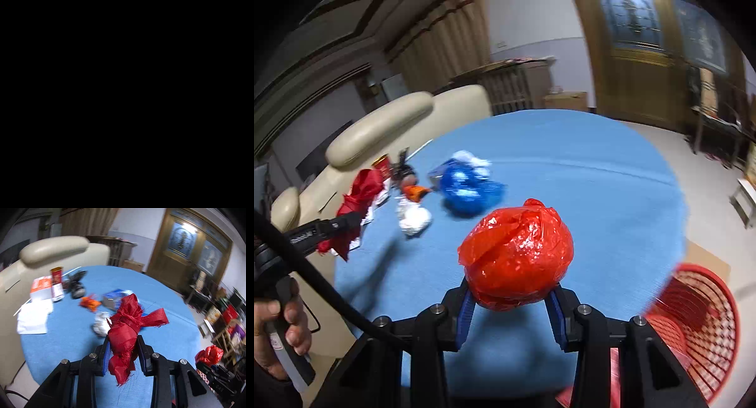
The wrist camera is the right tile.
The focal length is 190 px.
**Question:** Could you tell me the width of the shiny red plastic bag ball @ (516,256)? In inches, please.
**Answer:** 2.3

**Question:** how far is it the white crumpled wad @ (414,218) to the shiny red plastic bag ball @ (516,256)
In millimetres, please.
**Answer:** 261

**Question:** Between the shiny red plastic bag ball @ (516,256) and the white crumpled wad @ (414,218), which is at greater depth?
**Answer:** white crumpled wad

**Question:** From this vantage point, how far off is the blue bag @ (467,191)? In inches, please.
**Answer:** 11.1

